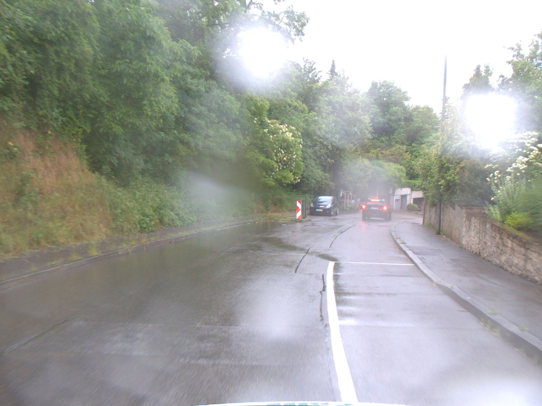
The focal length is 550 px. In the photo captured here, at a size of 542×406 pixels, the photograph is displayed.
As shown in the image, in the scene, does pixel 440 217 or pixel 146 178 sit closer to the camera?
pixel 440 217

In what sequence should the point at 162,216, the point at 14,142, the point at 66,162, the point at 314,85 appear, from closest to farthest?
the point at 14,142 < the point at 66,162 < the point at 162,216 < the point at 314,85

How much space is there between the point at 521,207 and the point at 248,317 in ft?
21.8

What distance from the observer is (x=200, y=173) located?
2962 centimetres

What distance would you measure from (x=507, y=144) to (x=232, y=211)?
623 inches

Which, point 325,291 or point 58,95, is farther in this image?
point 58,95

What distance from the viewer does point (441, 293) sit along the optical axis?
8.95 meters

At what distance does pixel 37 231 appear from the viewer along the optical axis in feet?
41.7

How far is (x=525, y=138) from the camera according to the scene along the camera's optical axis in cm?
1411

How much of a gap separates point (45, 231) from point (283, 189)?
1271 inches

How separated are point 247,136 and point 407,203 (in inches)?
1994

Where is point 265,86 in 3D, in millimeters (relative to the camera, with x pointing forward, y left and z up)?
(39999, 384, 8149)

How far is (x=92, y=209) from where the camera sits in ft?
52.1

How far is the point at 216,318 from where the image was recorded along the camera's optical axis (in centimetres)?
685

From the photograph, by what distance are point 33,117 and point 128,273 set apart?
5.56 m

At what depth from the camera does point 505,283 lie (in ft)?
30.2

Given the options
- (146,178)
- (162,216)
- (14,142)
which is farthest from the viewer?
(146,178)

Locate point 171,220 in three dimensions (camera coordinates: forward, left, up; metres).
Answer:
(21.33, 3.88, -0.64)

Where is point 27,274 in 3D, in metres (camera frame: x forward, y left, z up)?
(9.17, 4.04, -1.14)

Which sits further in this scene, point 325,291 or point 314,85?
point 314,85

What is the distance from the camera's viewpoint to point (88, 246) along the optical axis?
13840 mm

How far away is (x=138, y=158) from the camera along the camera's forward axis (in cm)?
2100

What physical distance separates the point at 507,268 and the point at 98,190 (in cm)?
1156
